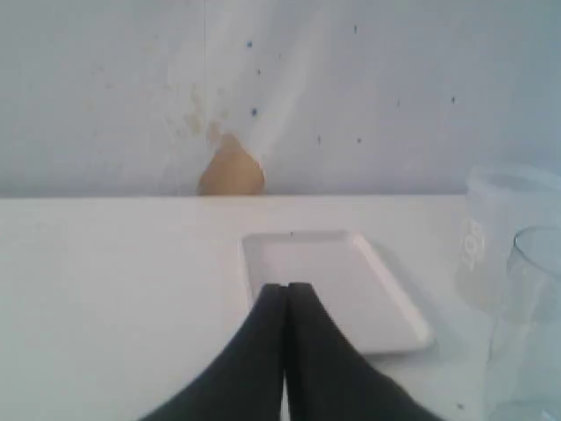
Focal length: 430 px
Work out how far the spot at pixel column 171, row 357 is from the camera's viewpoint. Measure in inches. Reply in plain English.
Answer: It's 15.8 inches away.
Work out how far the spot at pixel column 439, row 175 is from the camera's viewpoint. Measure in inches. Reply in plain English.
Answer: It's 32.6 inches away.
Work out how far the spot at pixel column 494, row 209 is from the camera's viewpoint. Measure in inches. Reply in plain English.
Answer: It's 17.4 inches away.
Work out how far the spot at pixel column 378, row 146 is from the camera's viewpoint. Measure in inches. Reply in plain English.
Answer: It's 31.2 inches away.
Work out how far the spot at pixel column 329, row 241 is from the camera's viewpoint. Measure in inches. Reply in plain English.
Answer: It's 24.0 inches away.
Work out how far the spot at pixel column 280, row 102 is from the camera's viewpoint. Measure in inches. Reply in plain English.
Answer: It's 29.2 inches away.
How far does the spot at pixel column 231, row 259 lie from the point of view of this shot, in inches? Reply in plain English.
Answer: 22.3 inches.
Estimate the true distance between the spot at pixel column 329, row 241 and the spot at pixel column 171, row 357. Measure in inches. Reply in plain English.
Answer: approx 11.0 inches
